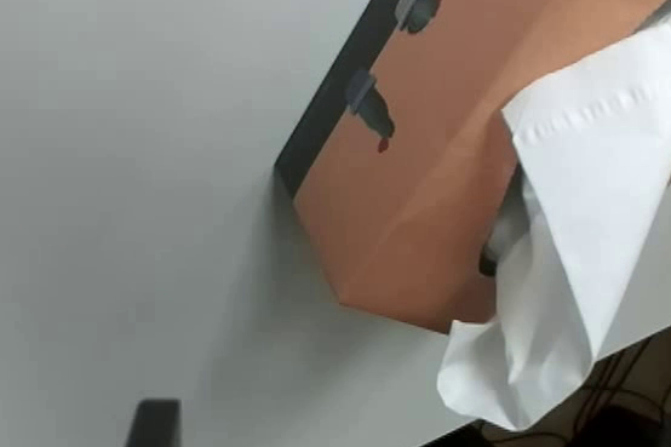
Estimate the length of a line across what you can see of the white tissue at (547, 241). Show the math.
Physical size ≈ 14.9 cm
Endpoints: (477, 418), (628, 38)
Size in the image = √((628 - 477)² + (418 - 38)²) = 409 px
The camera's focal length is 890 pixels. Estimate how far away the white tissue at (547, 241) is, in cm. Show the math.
Depth = focal length × physical size / size in the image = 890 × 14.9 / 409 = 32.4 cm
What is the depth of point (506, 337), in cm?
33.6
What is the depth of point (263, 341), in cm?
57.7
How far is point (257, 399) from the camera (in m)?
0.614
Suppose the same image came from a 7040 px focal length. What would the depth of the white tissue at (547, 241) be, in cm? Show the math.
Depth = focal length × physical size / size in the image = 7040 × 14.9 / 409 = 256.5 cm
